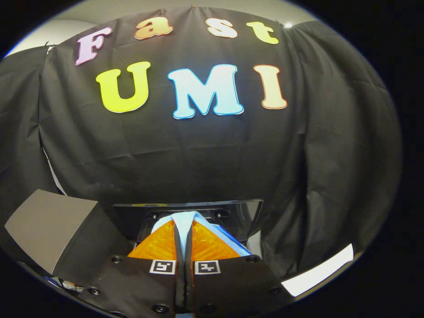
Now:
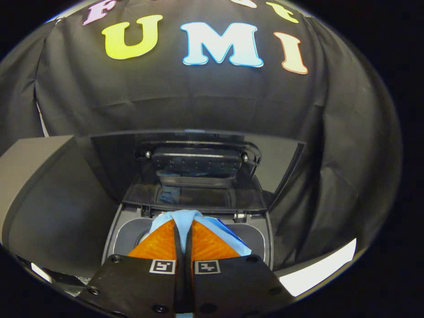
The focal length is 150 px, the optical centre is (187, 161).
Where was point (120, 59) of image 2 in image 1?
[117, 113]
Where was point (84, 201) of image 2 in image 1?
[110, 244]
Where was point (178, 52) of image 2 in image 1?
[168, 104]
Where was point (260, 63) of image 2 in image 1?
[241, 110]
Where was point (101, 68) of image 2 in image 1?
[101, 120]
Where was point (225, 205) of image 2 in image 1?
hidden
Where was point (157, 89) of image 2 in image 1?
[153, 143]
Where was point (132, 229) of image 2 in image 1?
hidden
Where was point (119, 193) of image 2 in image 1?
[132, 234]
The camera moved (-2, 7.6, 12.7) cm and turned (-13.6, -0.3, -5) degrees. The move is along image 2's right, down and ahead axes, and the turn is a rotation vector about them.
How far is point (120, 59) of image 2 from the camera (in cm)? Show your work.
Same point in image 1: (117, 113)
Lens distortion: too large to triangulate
Estimated depth ≈ 50.9 cm
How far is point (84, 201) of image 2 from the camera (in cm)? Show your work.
Same point in image 1: (110, 244)
Lens distortion: too large to triangulate
Estimated depth ≈ 26.3 cm
